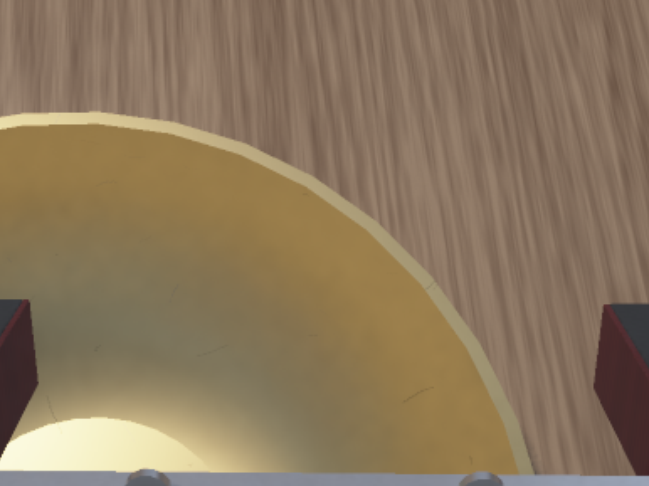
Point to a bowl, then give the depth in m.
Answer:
(148, 300), 0.249 m

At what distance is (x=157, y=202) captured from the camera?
235mm

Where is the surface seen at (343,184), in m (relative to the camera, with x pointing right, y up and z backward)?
(0.006, 0.017, -0.283)

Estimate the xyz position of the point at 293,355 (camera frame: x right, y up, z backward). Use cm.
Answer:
(-0.8, -2.8, -24.4)

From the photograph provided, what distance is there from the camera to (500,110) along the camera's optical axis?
29.5 cm

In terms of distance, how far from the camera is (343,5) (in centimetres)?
30.5

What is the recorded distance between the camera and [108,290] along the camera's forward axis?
0.815ft

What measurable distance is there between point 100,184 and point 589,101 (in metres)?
0.154

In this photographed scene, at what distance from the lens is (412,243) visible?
278mm

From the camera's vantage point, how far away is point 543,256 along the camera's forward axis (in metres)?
0.279

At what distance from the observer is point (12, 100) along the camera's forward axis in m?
0.285

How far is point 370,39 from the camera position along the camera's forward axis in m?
0.301
